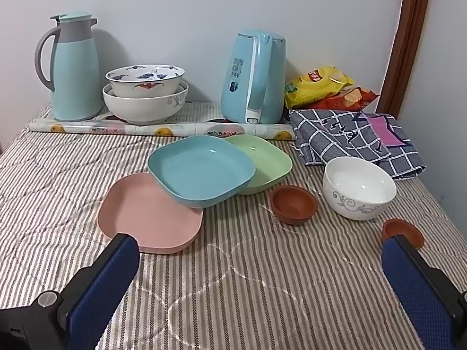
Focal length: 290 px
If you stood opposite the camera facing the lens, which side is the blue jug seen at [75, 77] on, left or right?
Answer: right
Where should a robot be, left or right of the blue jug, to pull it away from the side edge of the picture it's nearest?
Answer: right
